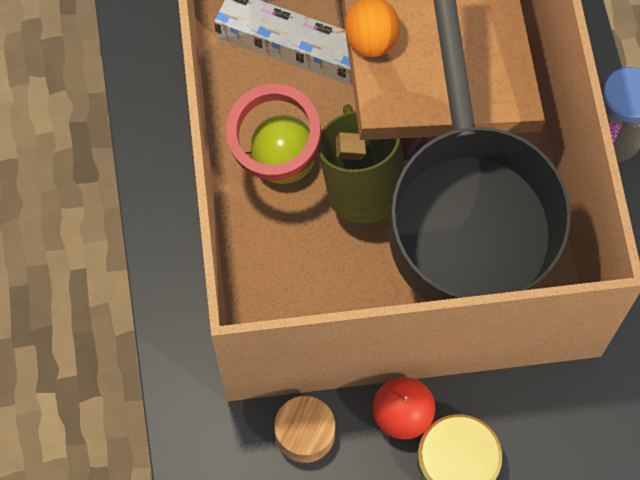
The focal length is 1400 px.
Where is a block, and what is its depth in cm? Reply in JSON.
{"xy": [350, 146], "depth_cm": 146.8}
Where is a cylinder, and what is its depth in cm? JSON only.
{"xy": [304, 429], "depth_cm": 142.2}
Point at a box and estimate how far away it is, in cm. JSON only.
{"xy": [285, 37], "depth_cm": 158.9}
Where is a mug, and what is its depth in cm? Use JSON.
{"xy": [360, 186], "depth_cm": 143.5}
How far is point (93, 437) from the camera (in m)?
2.159
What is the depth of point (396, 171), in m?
1.446
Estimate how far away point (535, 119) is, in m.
1.434
